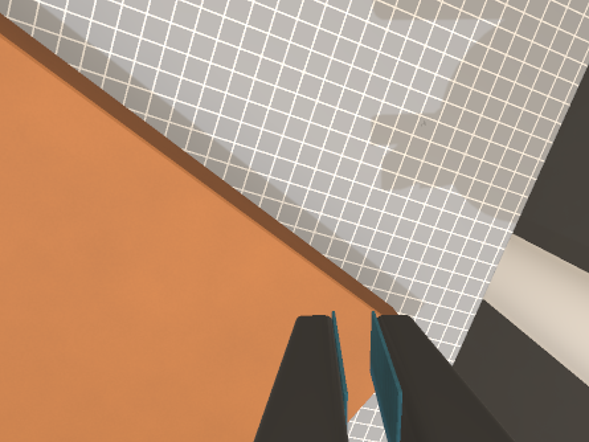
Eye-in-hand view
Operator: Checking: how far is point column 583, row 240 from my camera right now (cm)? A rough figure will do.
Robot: 58 centimetres.
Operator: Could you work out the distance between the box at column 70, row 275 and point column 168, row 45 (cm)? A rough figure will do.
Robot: Straight line: 9 centimetres.
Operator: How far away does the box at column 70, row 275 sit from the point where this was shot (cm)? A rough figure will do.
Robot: Estimated at 16 centimetres.
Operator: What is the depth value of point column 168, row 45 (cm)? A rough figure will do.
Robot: About 18 centimetres from the camera.
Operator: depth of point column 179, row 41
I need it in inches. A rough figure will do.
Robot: I'd say 7 inches.
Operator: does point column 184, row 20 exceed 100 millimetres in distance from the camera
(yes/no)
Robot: Yes
